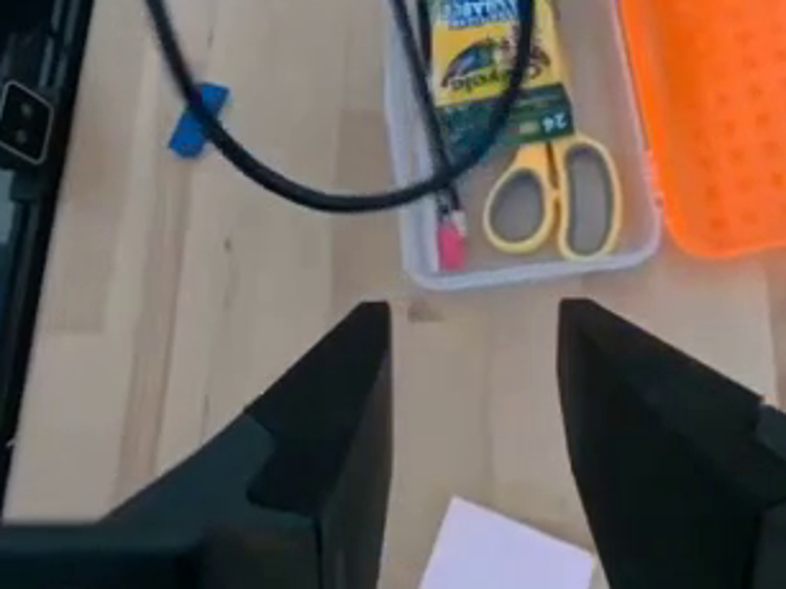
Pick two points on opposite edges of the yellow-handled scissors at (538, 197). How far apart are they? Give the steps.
Real size ≈ 7.2 cm
Edge pixels: (487, 197), (620, 197)
Size in pixels = 620 - 487 = 133 px
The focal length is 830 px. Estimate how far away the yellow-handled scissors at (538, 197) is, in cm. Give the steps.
Distance = focal length * real size / size in pixels = 830 * 7.2 / 133 = 44.9 cm
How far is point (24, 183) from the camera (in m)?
0.534
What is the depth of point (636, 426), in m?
0.080
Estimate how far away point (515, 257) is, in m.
0.449
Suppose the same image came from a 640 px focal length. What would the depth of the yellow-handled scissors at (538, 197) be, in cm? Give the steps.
Distance = focal length * real size / size in pixels = 640 * 7.2 / 133 = 34.6 cm
